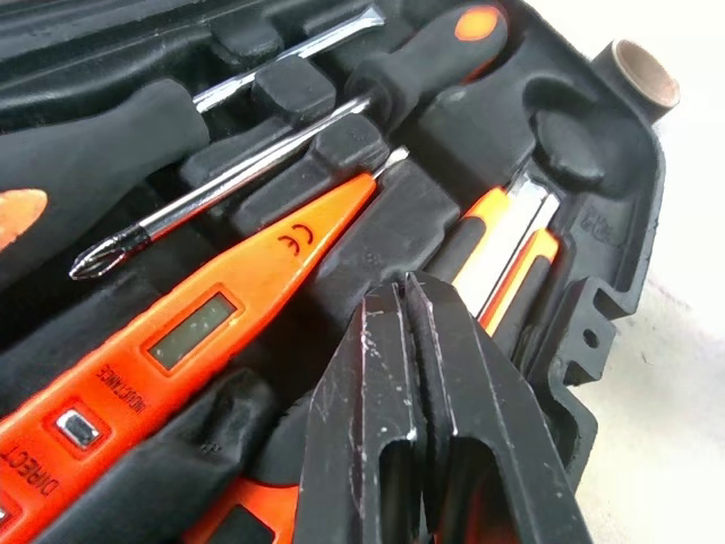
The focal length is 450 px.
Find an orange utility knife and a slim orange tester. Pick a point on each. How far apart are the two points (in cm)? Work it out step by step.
Orange utility knife: pixel (504, 256), depth ≈ 12.3 cm
Slim orange tester: pixel (228, 311), depth ≈ 8.8 cm
Offset across the image ≈ 6.6 cm
Depth offset = 12.3 - 8.8 = 3.5 cm
Total distance = √(offset across the image² + depth offset²) = √(6.6² + 3.5²) = 7.5 cm
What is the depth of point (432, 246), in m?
0.112
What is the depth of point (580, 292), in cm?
12.0
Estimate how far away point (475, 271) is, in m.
0.115
